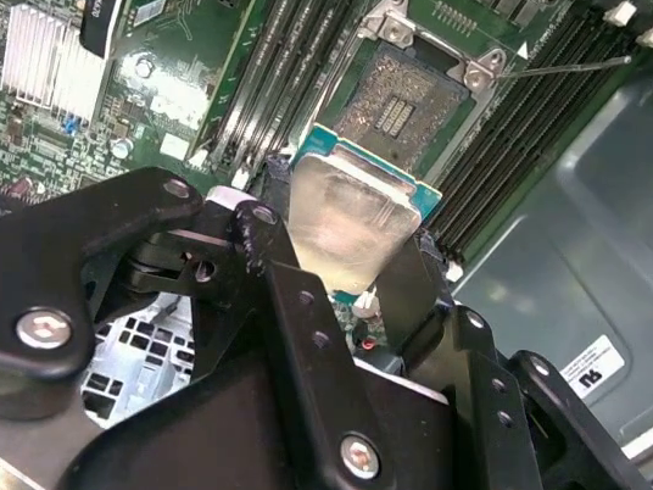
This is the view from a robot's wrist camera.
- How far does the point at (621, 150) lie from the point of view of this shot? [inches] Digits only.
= 9
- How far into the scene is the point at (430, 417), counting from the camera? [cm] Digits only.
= 9
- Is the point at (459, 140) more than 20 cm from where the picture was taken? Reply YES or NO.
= YES
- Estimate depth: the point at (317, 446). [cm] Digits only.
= 6
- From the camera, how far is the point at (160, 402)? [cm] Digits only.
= 6
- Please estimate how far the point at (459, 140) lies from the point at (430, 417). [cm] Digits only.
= 19
